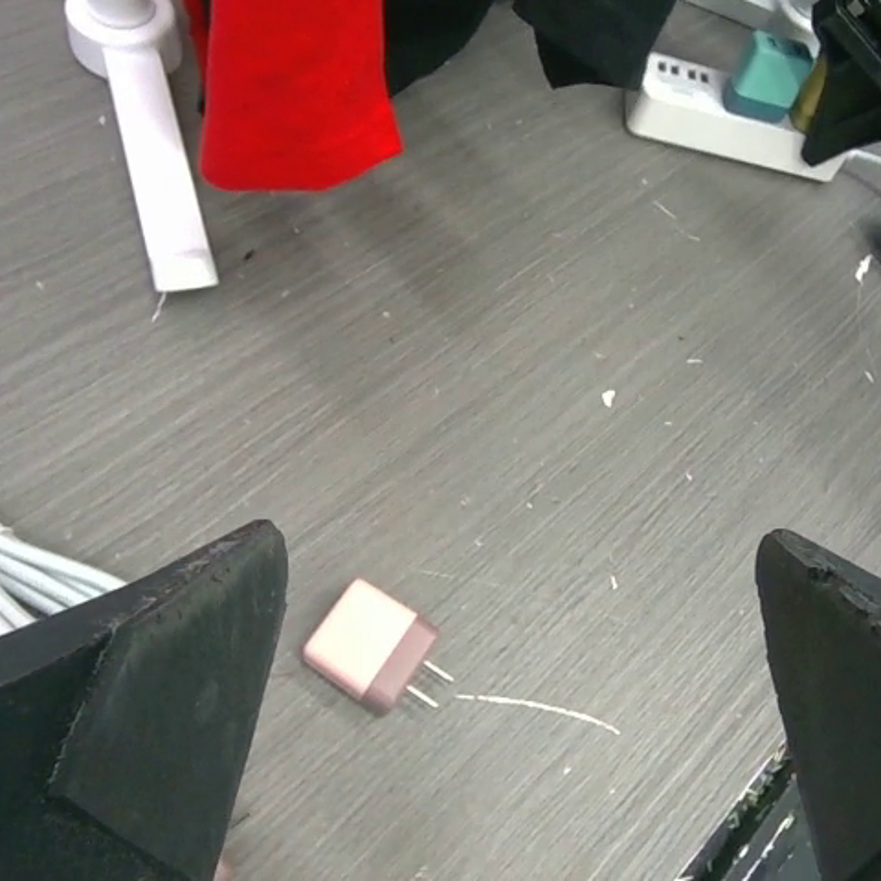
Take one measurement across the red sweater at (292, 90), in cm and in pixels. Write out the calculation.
Actual span ≈ 6.5 cm
Edges: (205, 99), (385, 82)
Span in pixels = √((385 - 205)² + (99 - 82)²) = 181 px
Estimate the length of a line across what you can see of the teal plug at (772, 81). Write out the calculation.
Actual span ≈ 4.5 cm
Edges: (739, 64), (798, 95)
Span in pixels = √((798 - 739)² + (95 - 64)²) = 67 px
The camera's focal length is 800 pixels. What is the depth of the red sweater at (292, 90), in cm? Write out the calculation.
Depth = focal length × actual span / span in pixels = 800 × 6.5 / 181 = 28.7 cm
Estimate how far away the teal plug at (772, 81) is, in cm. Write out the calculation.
Depth = focal length × actual span / span in pixels = 800 × 4.5 / 67 = 53.7 cm
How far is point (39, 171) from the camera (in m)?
0.411
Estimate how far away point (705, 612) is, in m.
0.411
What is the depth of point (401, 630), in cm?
33.8
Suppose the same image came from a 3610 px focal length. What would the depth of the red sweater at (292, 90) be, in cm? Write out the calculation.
Depth = focal length × actual span / span in pixels = 3610 × 6.5 / 181 = 129.6 cm
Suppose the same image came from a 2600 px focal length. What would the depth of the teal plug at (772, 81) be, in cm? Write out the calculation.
Depth = focal length × actual span / span in pixels = 2600 × 4.5 / 67 = 174.6 cm
